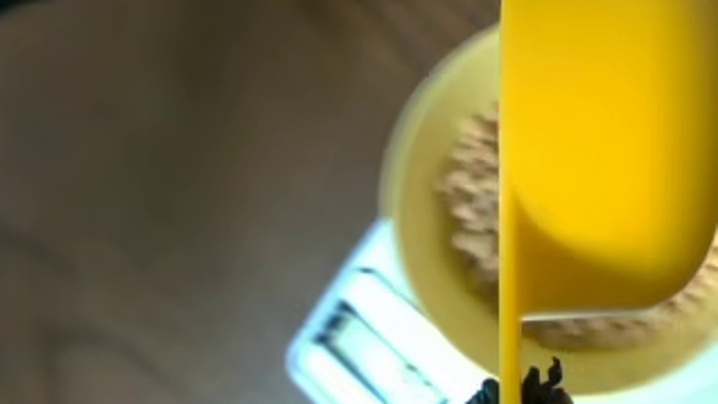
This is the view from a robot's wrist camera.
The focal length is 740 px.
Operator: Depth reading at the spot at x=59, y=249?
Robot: 42.1 centimeters
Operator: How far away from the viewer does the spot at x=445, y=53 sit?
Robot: 33.2 centimeters
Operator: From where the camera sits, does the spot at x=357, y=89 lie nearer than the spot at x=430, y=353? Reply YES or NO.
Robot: NO
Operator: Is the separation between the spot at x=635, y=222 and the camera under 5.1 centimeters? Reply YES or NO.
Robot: NO
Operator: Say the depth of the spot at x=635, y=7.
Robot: 8.7 centimeters
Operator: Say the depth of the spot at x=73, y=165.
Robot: 42.5 centimeters
